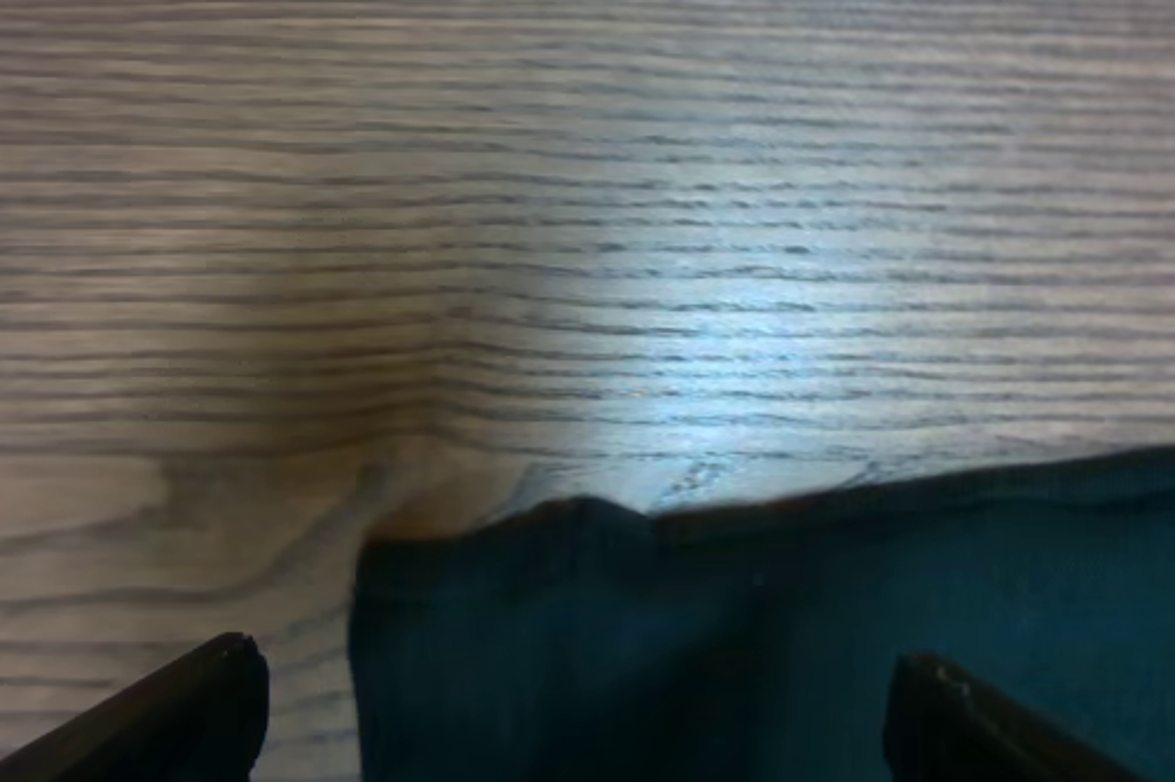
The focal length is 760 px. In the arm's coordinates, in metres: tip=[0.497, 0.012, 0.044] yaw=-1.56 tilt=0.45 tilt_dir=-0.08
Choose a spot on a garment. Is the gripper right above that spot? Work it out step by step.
Garment: at (623, 663)
Where the gripper would land: (566, 586)
Offset right in the image ≈ 0.011 m
Offset up in the image ≈ -0.015 m
Image right, in the arm's axes = (cos(yaw), sin(yaw)) = (cos(-1.56), sin(-1.56)) = (0.011, -1.000)
Image up, in the arm's axes = (-sin(yaw), cos(yaw)) = (1.000, 0.011)
Move = offset right × image right + offset up × image up = 0.011 × (0.011, -1.000) + (-0.015) × (1.000, 0.011) = (-0.015, -0.011) m
Goal = tip + move = (0.497, 0.012) + (-0.015, -0.011) = (0.482, 0.001) m
Distance to move = √((-0.015)² + (-0.011)²) = 0.019 m
Lined up (within 0.02 m)? 0.019 < 0.02, so yes
